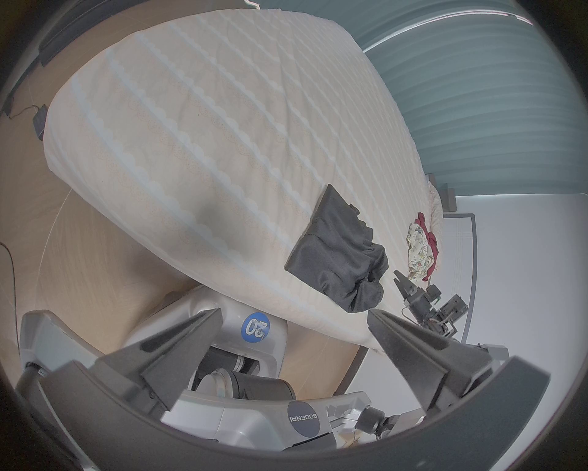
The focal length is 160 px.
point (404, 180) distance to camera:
70 cm
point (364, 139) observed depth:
46 cm
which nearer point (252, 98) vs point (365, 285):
point (252, 98)
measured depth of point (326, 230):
31 cm
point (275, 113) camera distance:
26 cm
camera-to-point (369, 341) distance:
51 cm
